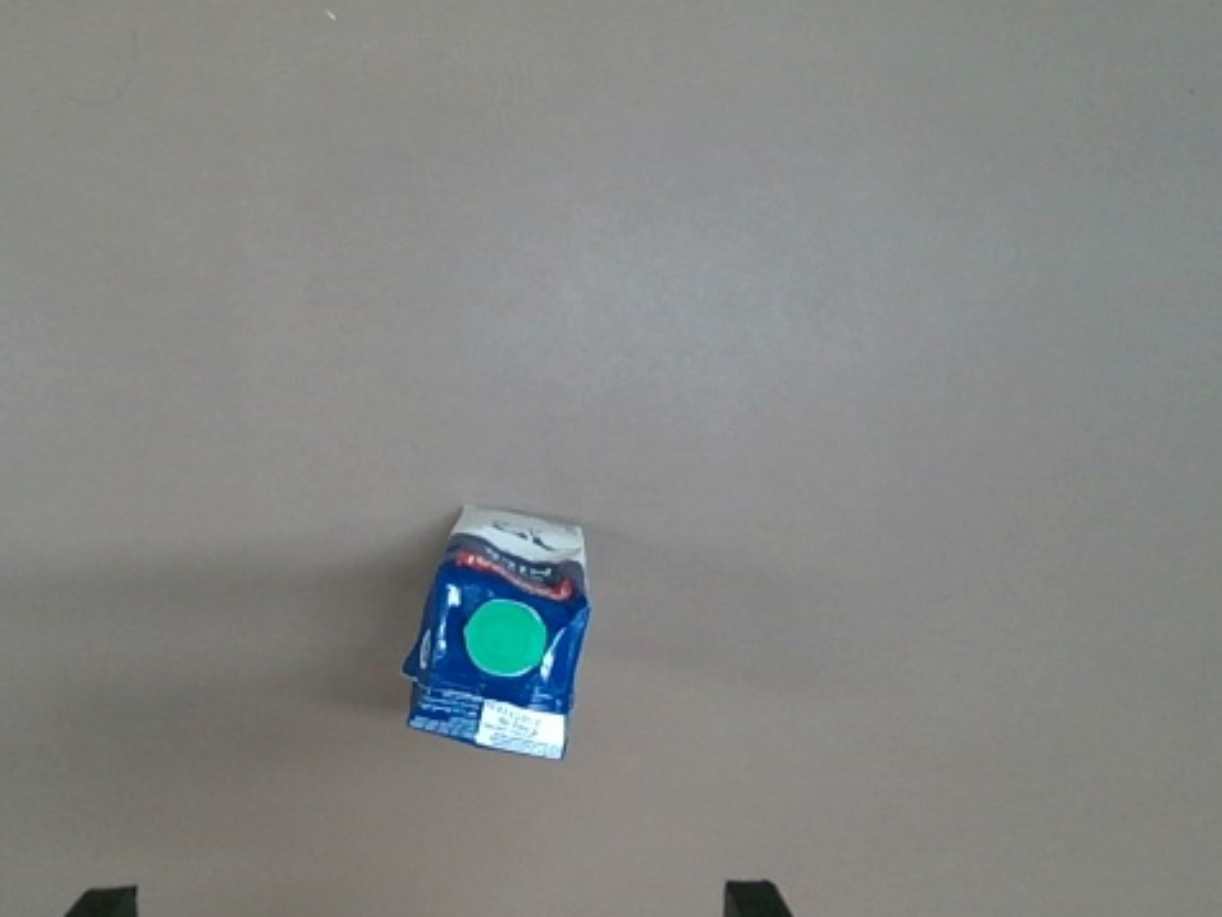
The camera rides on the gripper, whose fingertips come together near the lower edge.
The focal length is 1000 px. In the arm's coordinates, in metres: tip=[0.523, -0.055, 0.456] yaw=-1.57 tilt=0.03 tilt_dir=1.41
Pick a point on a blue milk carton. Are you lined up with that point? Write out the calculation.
Blue milk carton: at (488, 664)
Going straight down, the gripper lands at: (486, 612)
Error right in the image ≈ 0.001 m
Error up in the image ≈ -0.022 m
Image right, in the arm's axes = (cos(yaw), sin(yaw)) = (cos(-1.57), sin(-1.57)) = (0.001, -1.000)
Image up, in the arm's axes = (-sin(yaw), cos(yaw)) = (1.000, 0.001)
Move = error right × image right + error up × image up = 0.001 × (0.001, -1.000) + (-0.022) × (1.000, 0.001) = (-0.022, -0.001) m
Goal = tip + move = (0.523, -0.055) + (-0.022, -0.001) = (0.501, -0.056) m
Distance to move = √((-0.022)² + (-0.001)²) = 0.022 m
Lined up (within 0.02 m)? 0.022 ≥ 0.02, so no
